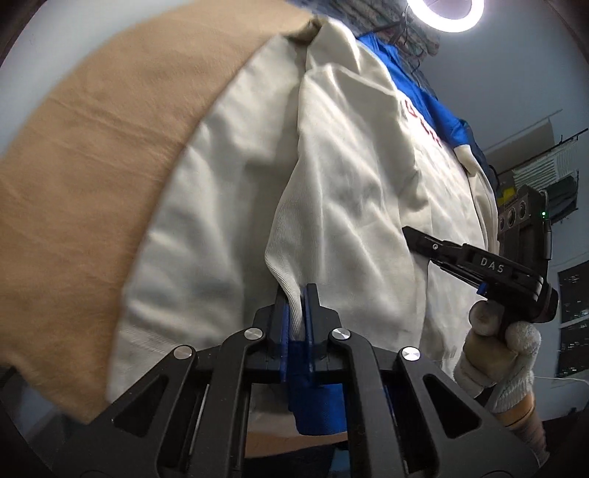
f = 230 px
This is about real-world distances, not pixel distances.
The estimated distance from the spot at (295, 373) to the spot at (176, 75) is 8.9in.
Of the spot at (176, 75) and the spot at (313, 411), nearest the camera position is the spot at (313, 411).
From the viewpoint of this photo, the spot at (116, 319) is 3.2in away.
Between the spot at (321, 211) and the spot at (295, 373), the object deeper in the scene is the spot at (321, 211).
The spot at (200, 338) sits 4.1in from the camera.
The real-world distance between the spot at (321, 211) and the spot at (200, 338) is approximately 4.0in.
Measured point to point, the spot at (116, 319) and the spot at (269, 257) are 3.6in apart.
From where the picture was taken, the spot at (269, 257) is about 4.6in away.
